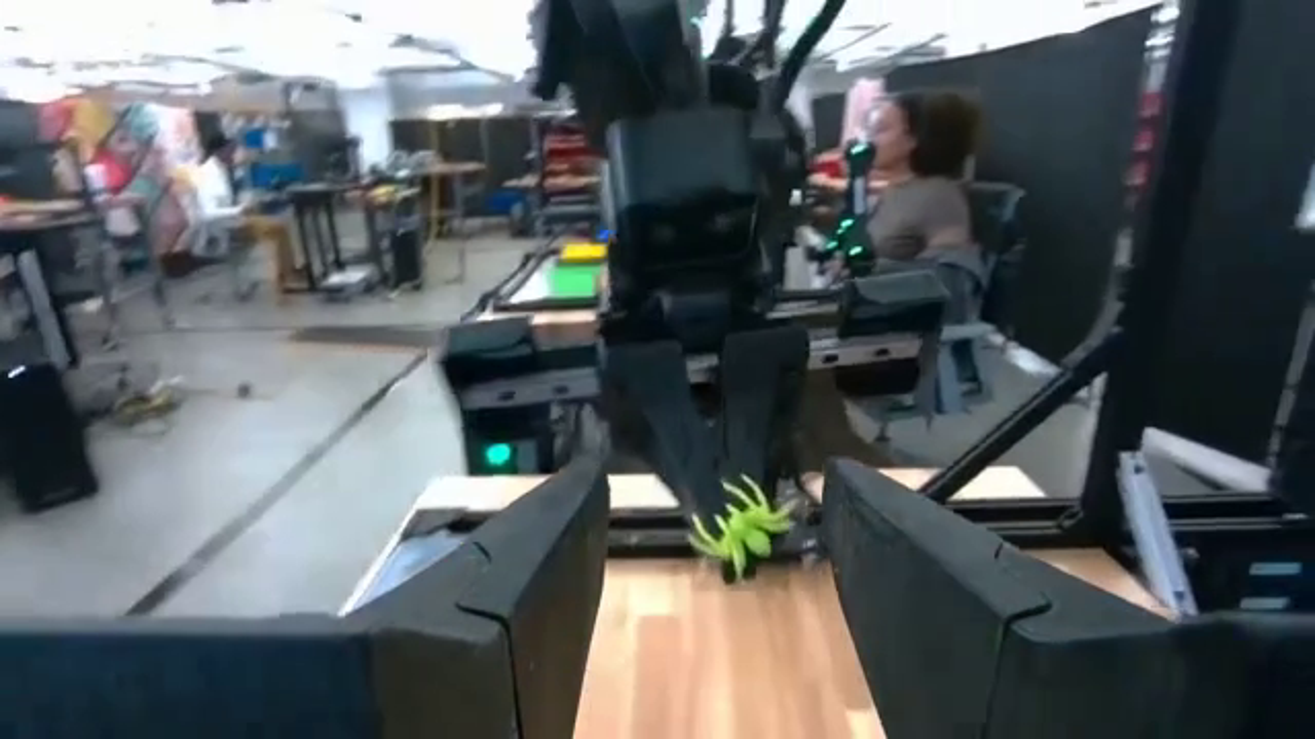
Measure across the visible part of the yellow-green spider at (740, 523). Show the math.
Real span ≈ 2.5 cm
Edges: (715, 557), (763, 495)
Apparent span = sqrt((763 - 715)^2 + (557 - 495)^2) = 78 px
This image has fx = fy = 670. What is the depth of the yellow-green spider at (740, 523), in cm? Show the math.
Depth = focal length * real span / apparent span = 670 * 2.5 / 78 = 21.5 cm
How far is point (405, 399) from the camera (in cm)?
362.7
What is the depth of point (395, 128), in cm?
542.6
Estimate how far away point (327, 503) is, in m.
2.577
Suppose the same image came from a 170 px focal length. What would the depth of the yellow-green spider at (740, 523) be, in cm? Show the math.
Depth = focal length * real span / apparent span = 170 * 2.5 / 78 = 5.4 cm
